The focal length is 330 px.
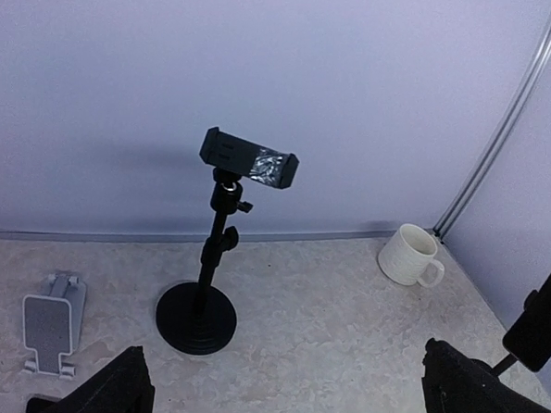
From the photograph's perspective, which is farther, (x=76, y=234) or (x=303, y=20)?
(x=76, y=234)

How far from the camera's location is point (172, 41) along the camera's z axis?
0.36 meters

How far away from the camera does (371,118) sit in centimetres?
53.3

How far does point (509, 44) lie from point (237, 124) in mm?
592

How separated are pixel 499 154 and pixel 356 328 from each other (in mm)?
576

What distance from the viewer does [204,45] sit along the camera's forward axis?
14.74 inches

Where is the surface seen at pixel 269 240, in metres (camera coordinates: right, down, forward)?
(-0.012, 0.063, 0.609)

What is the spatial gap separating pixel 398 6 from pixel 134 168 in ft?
1.53

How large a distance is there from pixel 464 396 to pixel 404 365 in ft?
1.52

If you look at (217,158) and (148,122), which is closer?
(217,158)

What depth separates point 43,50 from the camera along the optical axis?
0.984 feet

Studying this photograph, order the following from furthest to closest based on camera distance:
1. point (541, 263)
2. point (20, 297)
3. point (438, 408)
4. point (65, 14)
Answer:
point (541, 263), point (20, 297), point (65, 14), point (438, 408)

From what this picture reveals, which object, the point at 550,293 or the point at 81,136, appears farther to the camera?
the point at 81,136

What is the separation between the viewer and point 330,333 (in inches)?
18.60

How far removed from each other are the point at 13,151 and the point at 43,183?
72 millimetres

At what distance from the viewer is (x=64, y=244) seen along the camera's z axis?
0.45 metres

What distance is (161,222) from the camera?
1.759 feet

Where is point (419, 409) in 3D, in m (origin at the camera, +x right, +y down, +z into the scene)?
(0.213, 0.305, 0.391)

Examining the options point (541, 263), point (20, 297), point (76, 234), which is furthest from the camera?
point (541, 263)

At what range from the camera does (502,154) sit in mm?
677

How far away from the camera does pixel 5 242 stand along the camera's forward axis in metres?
0.40

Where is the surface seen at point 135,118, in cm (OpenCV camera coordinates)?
(-19.0, -11.8, 40.7)

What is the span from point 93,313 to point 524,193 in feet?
2.91
